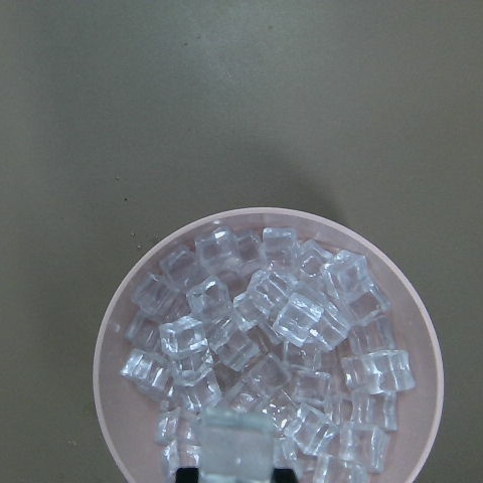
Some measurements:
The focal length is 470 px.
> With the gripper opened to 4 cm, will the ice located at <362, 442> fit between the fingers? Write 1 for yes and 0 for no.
1
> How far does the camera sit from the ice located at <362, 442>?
Around 28.8 cm.
